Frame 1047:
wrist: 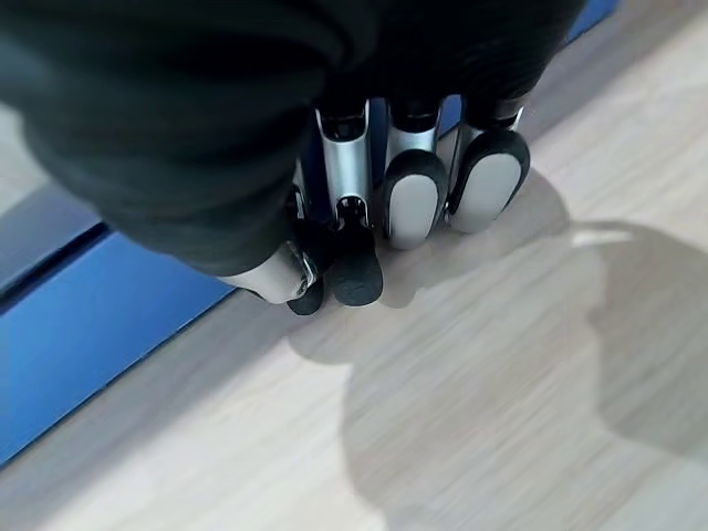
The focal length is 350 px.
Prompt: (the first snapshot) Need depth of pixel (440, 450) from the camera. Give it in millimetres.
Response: 116 mm

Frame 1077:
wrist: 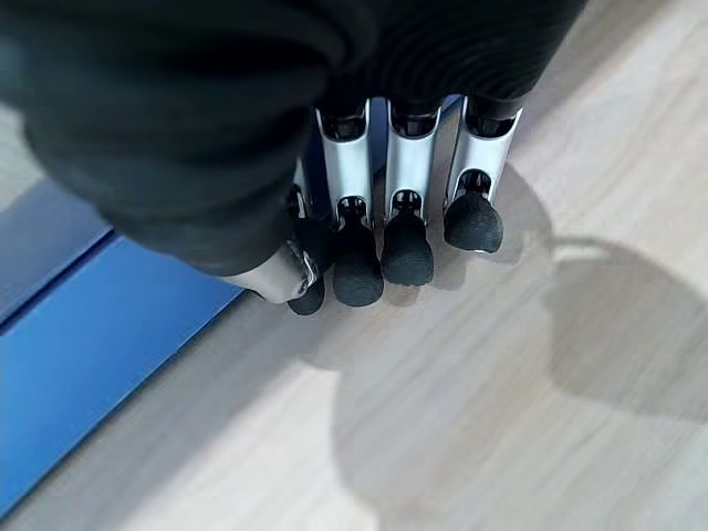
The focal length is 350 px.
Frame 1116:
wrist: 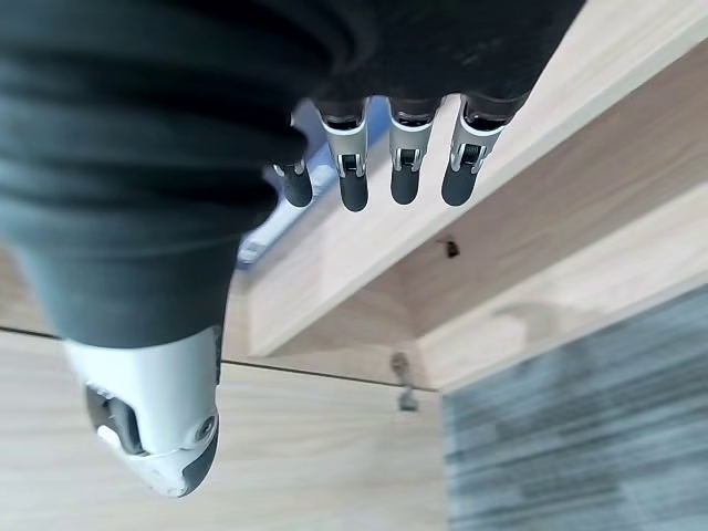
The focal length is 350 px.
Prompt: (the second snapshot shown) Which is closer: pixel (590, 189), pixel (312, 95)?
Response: pixel (312, 95)

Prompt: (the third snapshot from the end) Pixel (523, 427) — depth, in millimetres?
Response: 113 mm

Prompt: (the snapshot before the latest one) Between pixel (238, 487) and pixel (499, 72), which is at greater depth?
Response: pixel (238, 487)

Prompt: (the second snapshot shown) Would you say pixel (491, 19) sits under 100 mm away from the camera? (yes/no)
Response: yes

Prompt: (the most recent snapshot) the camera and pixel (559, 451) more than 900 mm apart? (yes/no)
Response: no

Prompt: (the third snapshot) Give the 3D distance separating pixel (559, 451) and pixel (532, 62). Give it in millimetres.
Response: 714 mm

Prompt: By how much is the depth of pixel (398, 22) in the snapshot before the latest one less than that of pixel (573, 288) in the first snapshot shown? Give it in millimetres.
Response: 66 mm

